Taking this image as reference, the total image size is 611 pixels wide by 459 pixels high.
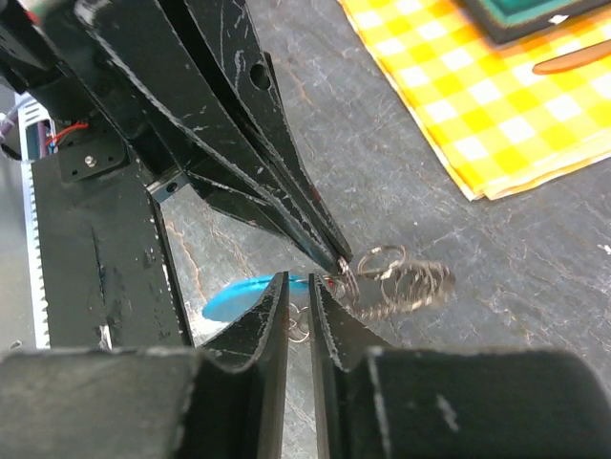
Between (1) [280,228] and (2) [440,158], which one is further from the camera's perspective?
(2) [440,158]

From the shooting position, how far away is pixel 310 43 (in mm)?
429

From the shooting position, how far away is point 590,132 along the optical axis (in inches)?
13.44

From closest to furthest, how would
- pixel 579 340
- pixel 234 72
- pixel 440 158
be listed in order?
pixel 234 72 → pixel 579 340 → pixel 440 158

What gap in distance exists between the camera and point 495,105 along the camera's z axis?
0.363 meters

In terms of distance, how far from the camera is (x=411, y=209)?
33.7cm

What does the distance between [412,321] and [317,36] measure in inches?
13.14

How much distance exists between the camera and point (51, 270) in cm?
35.2

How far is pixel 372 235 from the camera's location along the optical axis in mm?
332

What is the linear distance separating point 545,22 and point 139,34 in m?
0.424

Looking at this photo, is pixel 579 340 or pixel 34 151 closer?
pixel 579 340

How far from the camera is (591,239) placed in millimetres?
309

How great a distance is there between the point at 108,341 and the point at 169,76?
276 mm

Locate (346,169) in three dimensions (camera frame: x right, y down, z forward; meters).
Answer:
(0.041, -0.058, 0.360)

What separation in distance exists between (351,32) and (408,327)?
33.4cm

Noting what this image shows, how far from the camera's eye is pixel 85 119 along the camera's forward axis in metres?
0.403

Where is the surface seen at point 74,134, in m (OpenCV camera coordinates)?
(-0.250, -0.105, 0.403)

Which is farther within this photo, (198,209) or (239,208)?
(198,209)

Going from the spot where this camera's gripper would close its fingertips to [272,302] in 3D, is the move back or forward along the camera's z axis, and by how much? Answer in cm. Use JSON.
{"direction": "back", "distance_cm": 2.3}

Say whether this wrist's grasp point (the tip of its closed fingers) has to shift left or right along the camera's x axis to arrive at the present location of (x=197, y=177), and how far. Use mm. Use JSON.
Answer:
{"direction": "left", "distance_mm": 46}

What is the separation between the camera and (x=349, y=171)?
1.178ft

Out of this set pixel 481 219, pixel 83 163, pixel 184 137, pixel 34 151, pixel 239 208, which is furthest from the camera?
pixel 34 151

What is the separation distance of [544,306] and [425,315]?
0.308 ft

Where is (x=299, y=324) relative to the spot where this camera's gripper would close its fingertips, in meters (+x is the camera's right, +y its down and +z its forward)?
(-0.002, 0.057, 0.161)

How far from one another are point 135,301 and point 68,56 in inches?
10.20

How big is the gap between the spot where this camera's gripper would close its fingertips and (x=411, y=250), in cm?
19.9

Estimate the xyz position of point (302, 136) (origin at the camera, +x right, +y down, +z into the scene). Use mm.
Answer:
(-2, -96, 381)
